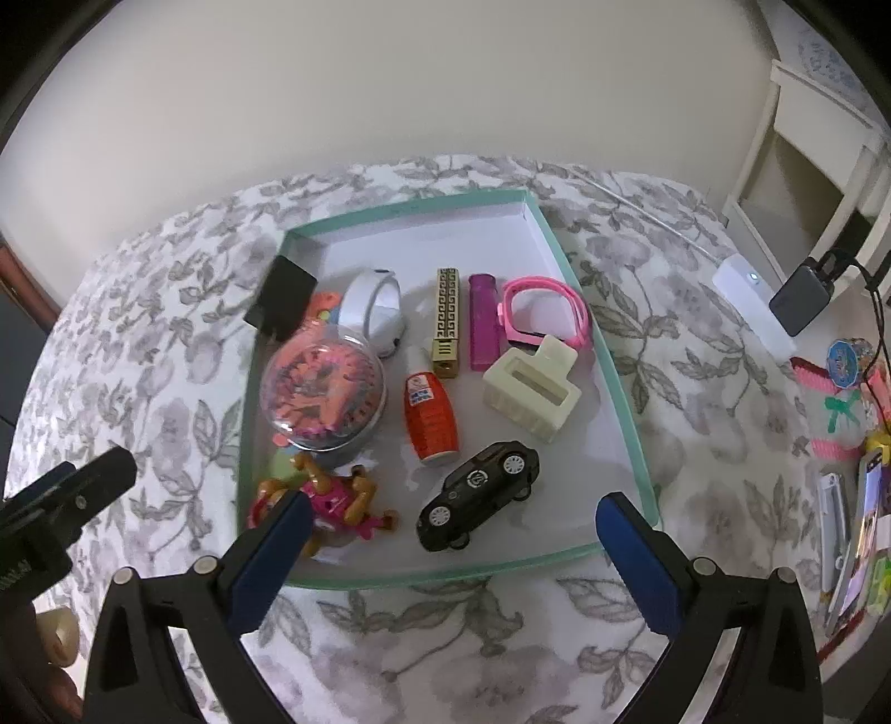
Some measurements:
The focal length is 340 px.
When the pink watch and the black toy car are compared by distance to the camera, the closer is the black toy car.
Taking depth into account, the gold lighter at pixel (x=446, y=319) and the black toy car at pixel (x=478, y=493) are 0.112 m apart.
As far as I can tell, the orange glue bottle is 0.187 m from the camera.
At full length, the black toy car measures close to 0.072 m.
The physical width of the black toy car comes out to 0.030 m.
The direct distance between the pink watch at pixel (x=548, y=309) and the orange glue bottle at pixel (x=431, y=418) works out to 0.123 m.
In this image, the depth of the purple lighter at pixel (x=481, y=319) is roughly 0.228 m.
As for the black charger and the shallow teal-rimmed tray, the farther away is the black charger.
